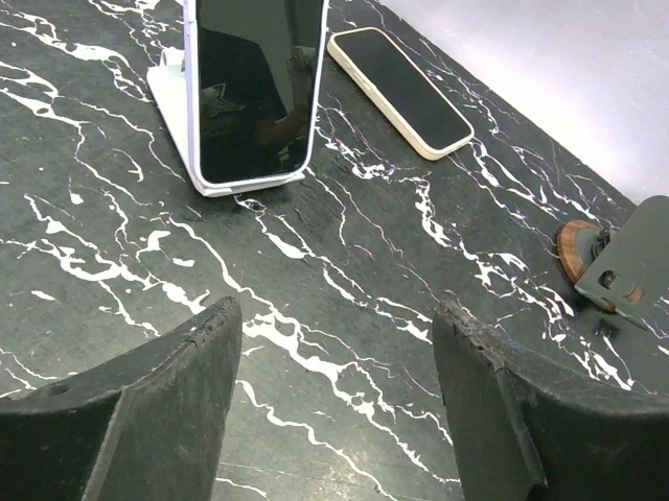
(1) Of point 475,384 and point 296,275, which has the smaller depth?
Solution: point 475,384
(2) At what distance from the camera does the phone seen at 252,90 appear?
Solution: 24.3 centimetres
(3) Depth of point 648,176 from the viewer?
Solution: 50.9 centimetres
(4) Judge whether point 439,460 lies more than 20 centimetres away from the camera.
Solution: yes
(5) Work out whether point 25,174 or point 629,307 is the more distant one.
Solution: point 629,307
